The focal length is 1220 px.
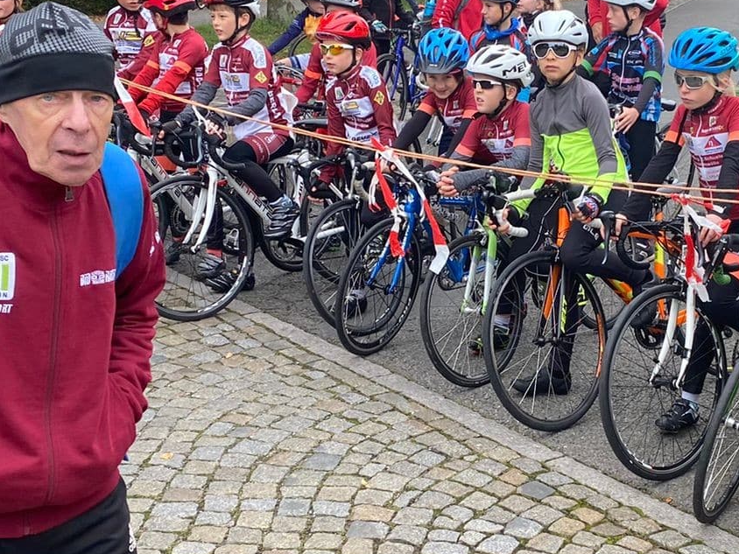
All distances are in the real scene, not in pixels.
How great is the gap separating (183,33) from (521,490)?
501 cm

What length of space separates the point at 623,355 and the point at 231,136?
3.62m

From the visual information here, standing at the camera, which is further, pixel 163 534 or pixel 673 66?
pixel 673 66

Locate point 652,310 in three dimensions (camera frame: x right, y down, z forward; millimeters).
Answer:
(1317, 154, 5552)

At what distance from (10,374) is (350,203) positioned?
502 centimetres

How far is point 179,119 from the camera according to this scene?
8902 mm

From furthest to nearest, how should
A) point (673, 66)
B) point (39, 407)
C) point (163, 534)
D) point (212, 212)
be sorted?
point (212, 212) → point (673, 66) → point (163, 534) → point (39, 407)

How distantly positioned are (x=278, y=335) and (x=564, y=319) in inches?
80.3

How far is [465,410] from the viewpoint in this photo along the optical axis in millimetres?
6340

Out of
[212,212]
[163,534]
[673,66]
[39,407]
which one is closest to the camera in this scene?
[39,407]

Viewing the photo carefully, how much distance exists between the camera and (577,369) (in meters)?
6.77

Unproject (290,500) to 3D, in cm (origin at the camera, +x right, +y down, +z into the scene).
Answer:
(-33, 96, 529)

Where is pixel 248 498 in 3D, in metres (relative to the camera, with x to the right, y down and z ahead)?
(-0.51, 0.95, 5.31)

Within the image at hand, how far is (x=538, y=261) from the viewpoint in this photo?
20.0ft

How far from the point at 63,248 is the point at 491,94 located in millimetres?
4404

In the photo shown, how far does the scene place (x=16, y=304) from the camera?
2654 millimetres

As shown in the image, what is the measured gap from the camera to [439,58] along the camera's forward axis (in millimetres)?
7558

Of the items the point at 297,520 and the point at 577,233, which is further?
the point at 577,233

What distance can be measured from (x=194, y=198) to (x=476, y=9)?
4.02 meters

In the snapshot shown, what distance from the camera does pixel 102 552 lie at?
9.31ft

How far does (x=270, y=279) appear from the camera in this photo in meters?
8.79

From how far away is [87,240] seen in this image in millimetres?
2735

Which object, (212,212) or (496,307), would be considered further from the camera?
(212,212)
